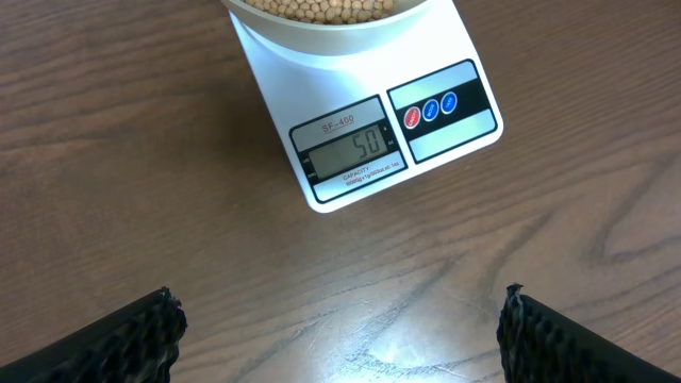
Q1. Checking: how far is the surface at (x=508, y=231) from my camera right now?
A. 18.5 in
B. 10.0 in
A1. B

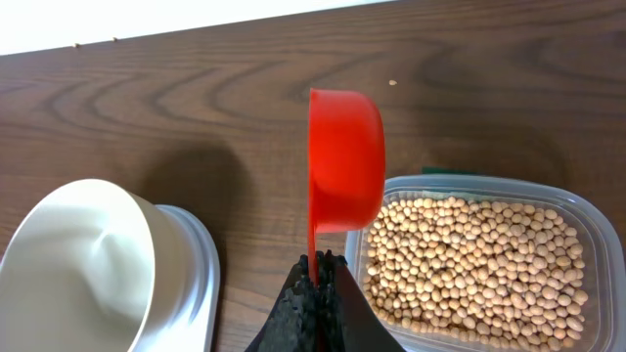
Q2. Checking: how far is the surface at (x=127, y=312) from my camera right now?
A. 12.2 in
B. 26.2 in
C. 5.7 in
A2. A

